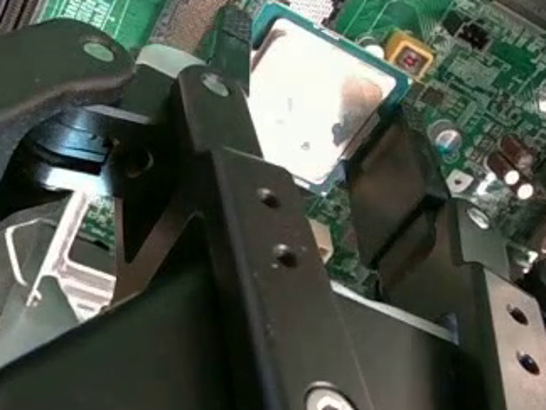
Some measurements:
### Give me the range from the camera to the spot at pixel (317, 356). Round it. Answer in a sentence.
I'd estimate 3 inches.

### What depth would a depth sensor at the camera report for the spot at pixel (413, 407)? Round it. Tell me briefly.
Roughly 3 inches from the viewpoint.

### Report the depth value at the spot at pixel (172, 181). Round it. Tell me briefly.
Maybe 4 inches.

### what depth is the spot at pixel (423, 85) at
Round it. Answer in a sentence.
It's roughly 8 inches from the lens.

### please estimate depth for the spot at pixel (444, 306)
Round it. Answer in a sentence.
The spot at pixel (444, 306) sits about 4 inches away.

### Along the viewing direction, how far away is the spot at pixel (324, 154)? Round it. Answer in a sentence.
The spot at pixel (324, 154) sits about 6 inches away.

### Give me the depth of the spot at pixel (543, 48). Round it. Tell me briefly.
Roughly 7 inches.

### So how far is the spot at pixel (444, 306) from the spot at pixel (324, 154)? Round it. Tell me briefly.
About 2 inches, straight-line.

